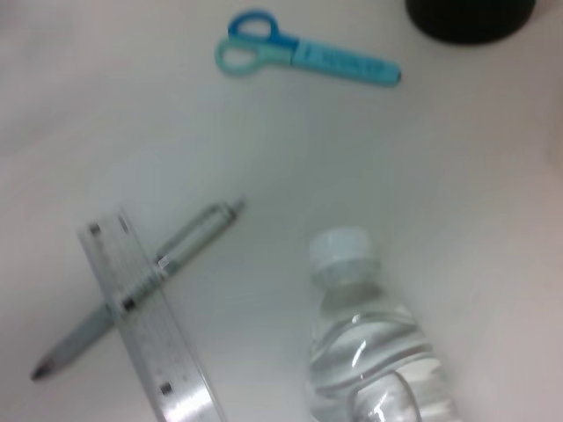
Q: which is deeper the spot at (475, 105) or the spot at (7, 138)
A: The spot at (7, 138)
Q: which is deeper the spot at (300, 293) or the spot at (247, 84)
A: The spot at (247, 84)
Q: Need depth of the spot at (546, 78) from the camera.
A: 30.8 cm
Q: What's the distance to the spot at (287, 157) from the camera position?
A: 31.7 cm
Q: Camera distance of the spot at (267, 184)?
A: 31.2 cm
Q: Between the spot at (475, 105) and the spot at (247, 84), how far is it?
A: 14.1 cm
